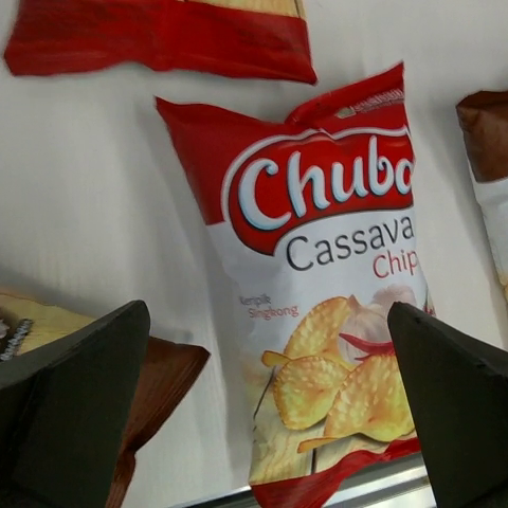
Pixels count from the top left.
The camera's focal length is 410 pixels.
the bag at (304, 198) lateral offset (inches; positive means right)	0.6
